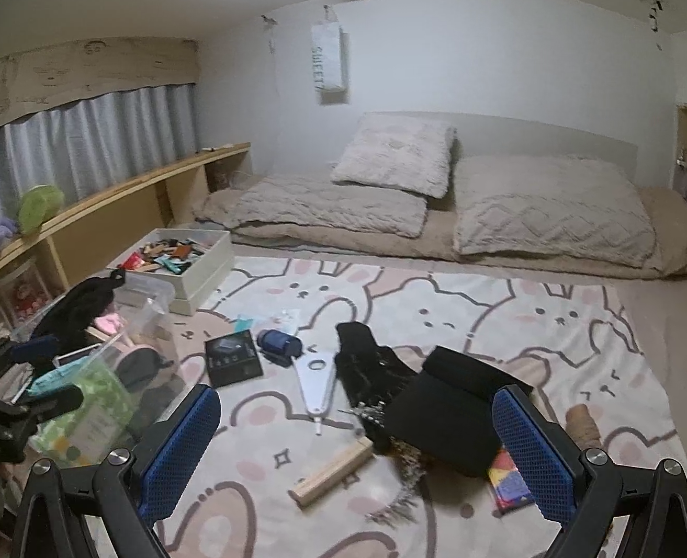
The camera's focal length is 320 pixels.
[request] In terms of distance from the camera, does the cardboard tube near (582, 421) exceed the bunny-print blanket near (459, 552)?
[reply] Yes.
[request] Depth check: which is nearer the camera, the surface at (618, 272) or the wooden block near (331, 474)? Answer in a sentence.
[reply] Comparing the surface at (618, 272) with the wooden block near (331, 474), the nearer to the camera is the wooden block near (331, 474).
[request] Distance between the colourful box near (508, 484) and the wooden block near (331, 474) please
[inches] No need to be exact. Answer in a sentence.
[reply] Taking depth into account, the colourful box near (508, 484) and the wooden block near (331, 474) are 9 inches apart.
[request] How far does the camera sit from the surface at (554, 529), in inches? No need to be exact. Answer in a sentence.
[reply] The surface at (554, 529) has a depth from the camera of 9 inches.
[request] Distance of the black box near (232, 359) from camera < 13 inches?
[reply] No.
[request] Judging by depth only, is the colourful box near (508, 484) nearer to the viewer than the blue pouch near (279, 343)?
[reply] Yes.
